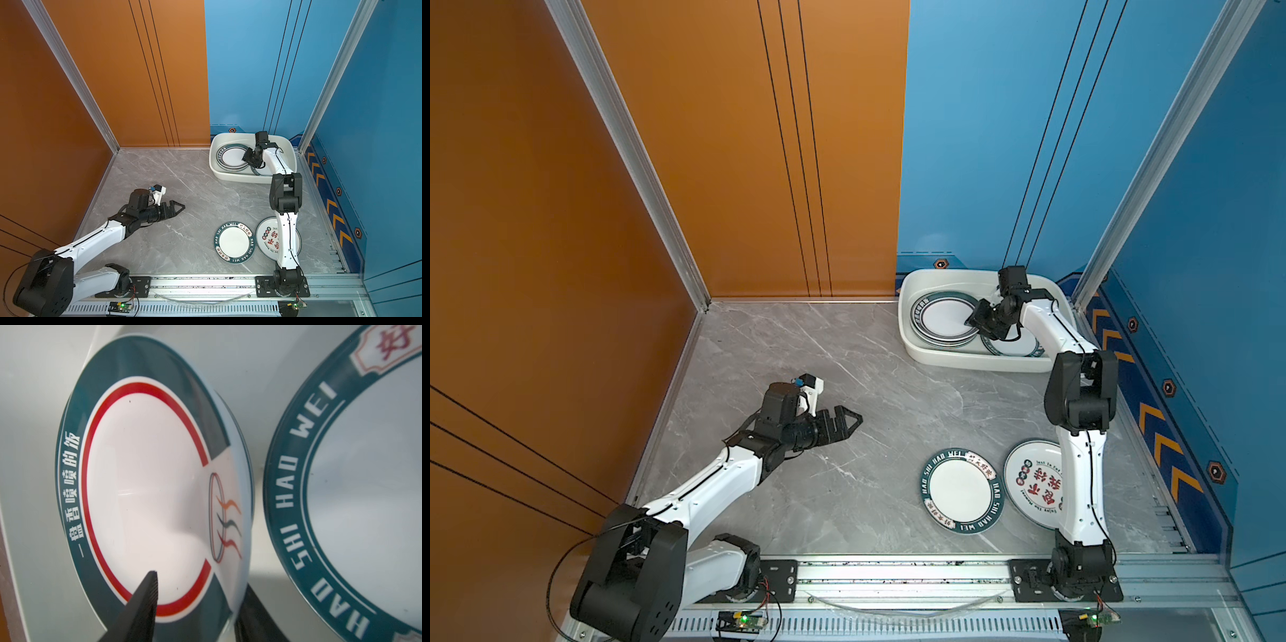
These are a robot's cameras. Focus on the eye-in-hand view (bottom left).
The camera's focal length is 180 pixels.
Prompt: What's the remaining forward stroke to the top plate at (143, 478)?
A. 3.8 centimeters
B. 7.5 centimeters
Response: B

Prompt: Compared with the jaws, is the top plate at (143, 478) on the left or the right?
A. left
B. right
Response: A

